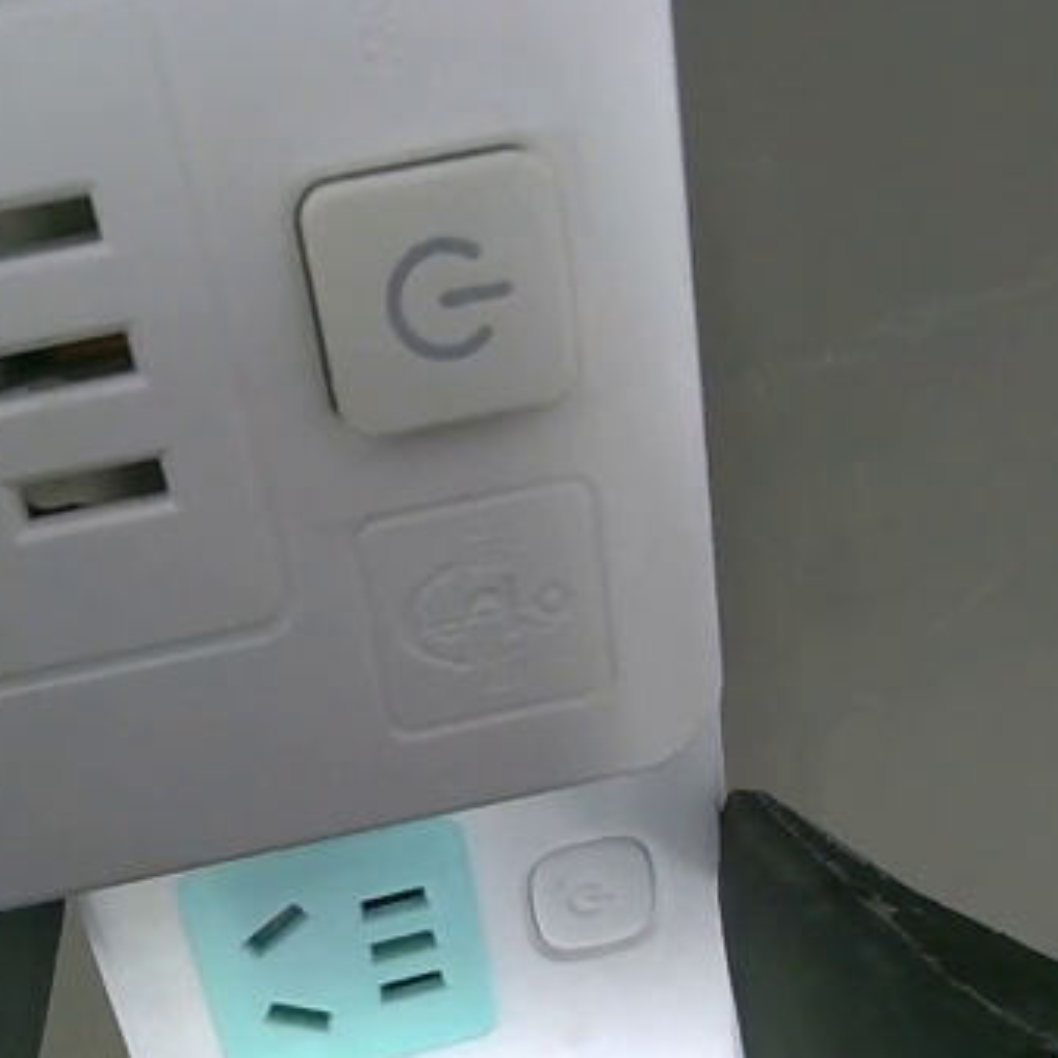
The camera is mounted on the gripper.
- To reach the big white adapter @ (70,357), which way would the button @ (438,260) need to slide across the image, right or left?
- Left.
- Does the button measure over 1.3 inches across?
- No.
